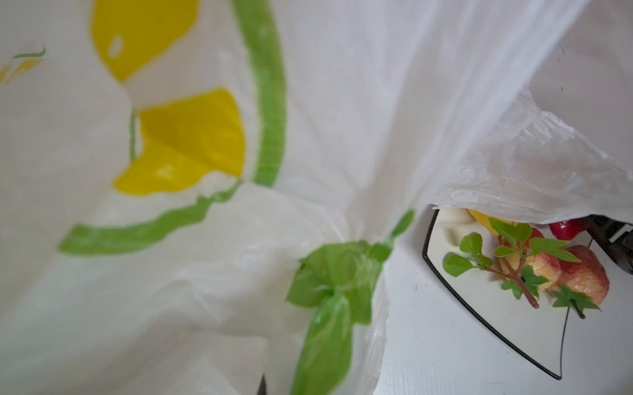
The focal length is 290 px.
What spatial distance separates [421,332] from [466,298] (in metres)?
0.067

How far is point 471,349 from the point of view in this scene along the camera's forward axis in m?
0.333

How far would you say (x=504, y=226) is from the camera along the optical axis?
31.8cm

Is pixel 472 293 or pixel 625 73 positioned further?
pixel 625 73

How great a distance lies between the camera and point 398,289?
312 millimetres

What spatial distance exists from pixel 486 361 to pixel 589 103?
16.99 inches

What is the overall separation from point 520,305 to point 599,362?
0.153 metres

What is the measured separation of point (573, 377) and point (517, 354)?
0.096 meters

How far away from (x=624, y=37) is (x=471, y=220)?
537 mm

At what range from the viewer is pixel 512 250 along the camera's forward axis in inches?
12.05

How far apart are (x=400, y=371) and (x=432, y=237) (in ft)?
0.439

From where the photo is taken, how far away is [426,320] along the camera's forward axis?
12.53 inches

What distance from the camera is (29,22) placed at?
227mm

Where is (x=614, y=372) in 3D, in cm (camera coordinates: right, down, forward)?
(39.1, 21.8, 41.5)

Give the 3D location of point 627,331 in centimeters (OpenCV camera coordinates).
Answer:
(42.7, 17.5, 44.0)

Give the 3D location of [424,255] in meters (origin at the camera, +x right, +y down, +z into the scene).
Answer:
(0.112, 0.059, 0.318)

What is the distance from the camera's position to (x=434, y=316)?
323 mm

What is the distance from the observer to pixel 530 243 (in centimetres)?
30.7

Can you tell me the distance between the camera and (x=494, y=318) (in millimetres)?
349
